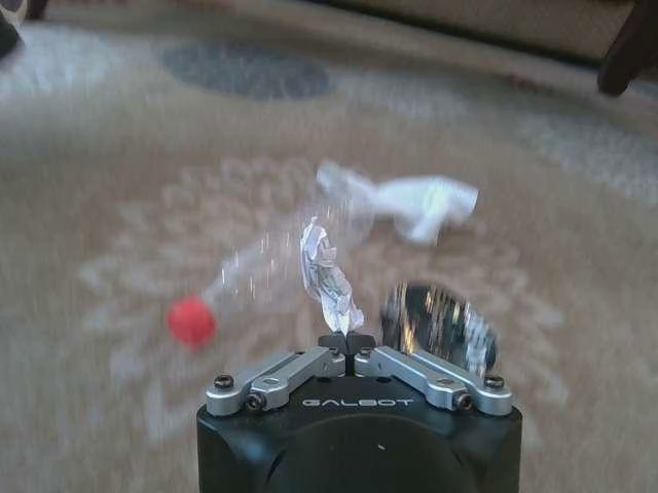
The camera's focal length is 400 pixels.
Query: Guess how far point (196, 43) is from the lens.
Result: 37.1 in
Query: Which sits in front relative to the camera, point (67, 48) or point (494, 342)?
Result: point (494, 342)
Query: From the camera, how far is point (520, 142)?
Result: 31.3 in
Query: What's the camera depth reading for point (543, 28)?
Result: 64.3 in
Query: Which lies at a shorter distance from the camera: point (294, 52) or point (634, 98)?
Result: point (294, 52)
